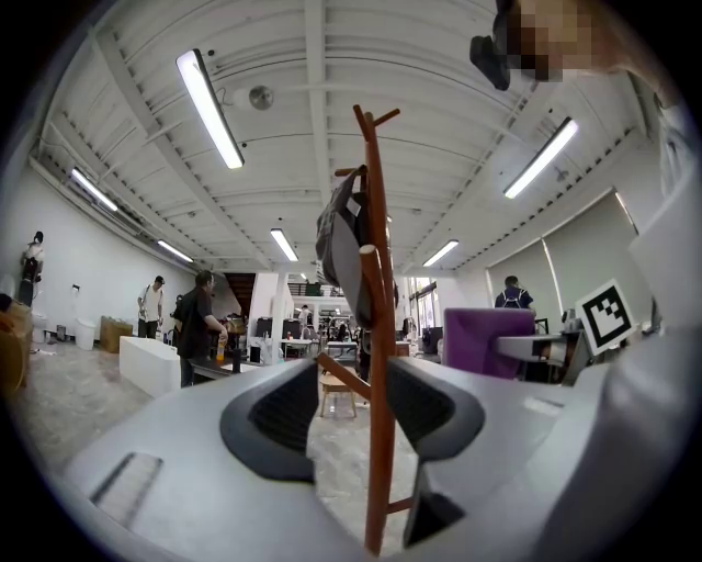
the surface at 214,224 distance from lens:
2.51 m
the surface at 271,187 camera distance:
1.91 m
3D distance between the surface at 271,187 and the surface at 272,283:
2.87 m
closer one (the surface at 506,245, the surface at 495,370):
the surface at 495,370
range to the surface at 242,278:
4.25 m
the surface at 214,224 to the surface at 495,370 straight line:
3.87 m
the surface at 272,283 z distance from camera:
4.19 m
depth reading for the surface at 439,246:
3.32 m
